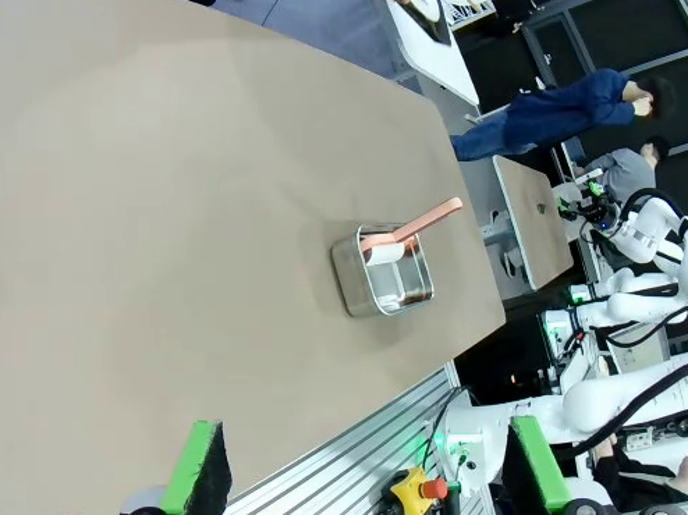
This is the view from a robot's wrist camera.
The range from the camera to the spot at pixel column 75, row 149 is 42 centimeters.
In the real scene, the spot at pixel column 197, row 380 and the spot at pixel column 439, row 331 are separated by 53 centimeters, point to point.
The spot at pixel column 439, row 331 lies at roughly 88 centimeters from the camera.
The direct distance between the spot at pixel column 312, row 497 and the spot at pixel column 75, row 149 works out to 59 centimeters.
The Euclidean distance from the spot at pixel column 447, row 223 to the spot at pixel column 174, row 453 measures 79 centimeters.
